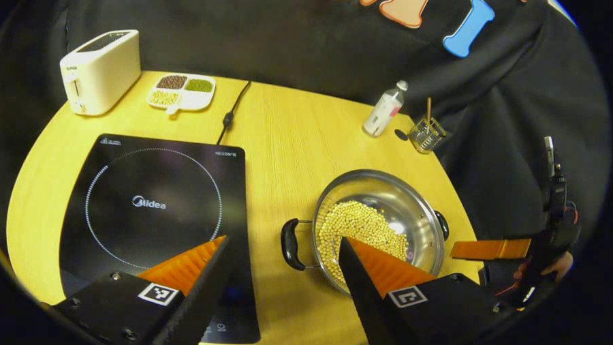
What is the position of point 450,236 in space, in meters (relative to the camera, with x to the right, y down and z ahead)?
(0.359, 0.192, 0.435)

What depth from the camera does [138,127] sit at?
336mm

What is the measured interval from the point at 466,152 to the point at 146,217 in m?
1.142

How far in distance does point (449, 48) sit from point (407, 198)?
21.13 inches

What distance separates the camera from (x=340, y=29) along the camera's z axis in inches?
16.49

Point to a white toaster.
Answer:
(99, 71)

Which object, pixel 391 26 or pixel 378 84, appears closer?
pixel 391 26

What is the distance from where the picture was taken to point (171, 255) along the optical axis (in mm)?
200

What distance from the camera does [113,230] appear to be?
0.590 feet

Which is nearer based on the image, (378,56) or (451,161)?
(378,56)

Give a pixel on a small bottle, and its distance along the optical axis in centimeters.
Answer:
(385, 108), 48.3 centimeters

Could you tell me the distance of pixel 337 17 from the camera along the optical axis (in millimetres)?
388

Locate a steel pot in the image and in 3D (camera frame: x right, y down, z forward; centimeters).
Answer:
(397, 196), at (17.2, 5.5, 38.5)

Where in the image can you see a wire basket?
(428, 133)

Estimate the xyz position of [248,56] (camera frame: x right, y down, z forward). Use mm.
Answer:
(-144, -333, 469)

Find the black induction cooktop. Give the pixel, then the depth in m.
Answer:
(151, 207), 0.224 m

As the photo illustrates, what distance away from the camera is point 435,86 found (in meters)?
0.584

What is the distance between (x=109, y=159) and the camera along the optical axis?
0.750 ft

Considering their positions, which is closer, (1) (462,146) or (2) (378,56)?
(2) (378,56)

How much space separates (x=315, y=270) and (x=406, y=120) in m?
0.661

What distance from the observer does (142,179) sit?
0.239 m

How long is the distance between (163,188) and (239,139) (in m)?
0.203
